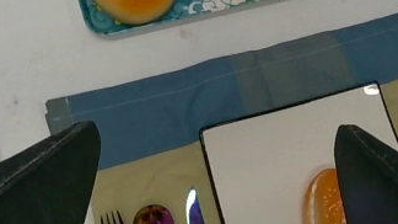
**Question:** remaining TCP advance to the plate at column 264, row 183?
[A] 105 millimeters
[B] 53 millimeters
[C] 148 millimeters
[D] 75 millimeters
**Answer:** [C]

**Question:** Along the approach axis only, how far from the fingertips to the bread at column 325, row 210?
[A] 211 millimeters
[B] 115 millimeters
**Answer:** [B]

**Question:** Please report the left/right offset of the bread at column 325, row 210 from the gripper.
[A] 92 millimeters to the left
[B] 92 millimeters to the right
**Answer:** [B]

